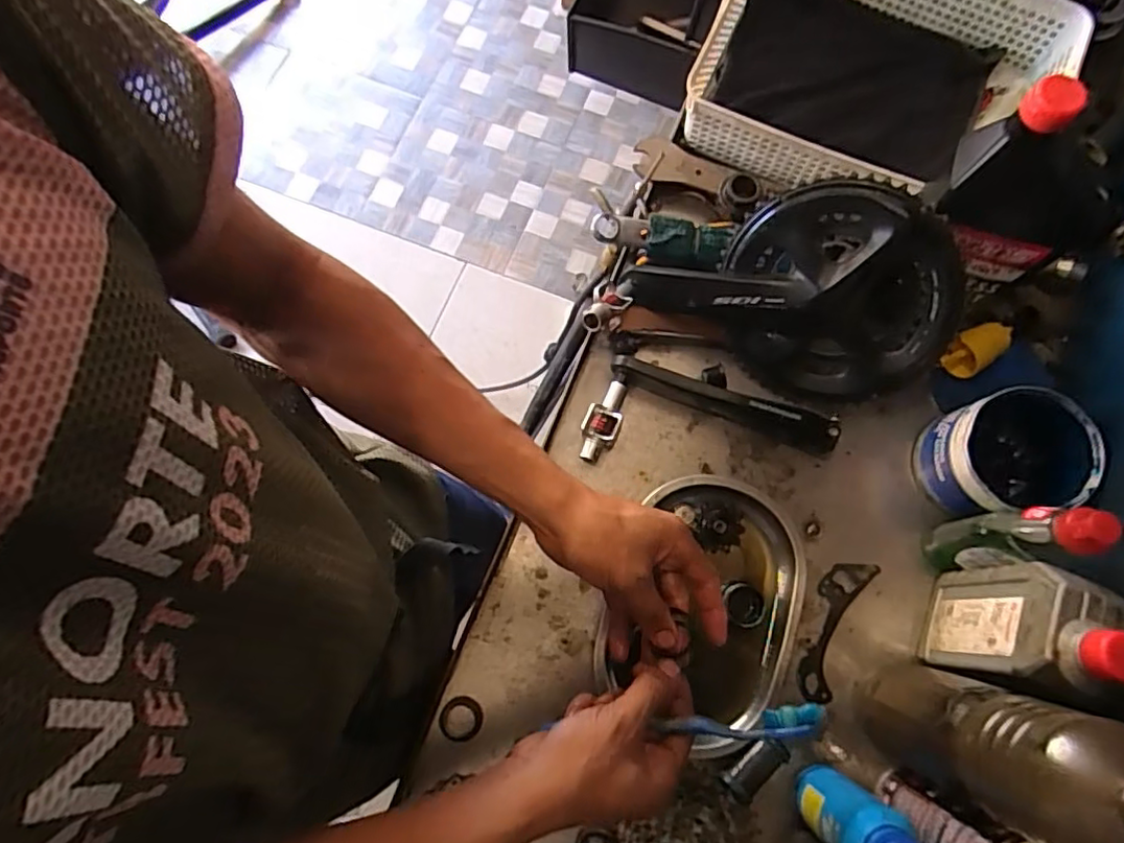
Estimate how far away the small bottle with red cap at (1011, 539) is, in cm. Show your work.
Endpoints: (925, 545), (1123, 526)
Physical size ≈ 15.4 cm
Apparent size = √((1123 - 925)² + (545 - 526)²) = 199 px
Focal length ≈ 630 px
Depth = focal length × physical size / apparent size = 630 × 15.4 / 199 = 48.8 cm
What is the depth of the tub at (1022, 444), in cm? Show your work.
Endpoints: (912, 462), (1105, 443)
Physical size ≈ 16.6 cm
Apparent size = √((1105 - 912)² + (462 - 443)²) = 194 px
Depth = focal length × physical size / apparent size = 630 × 16.6 / 194 = 53.9 cm
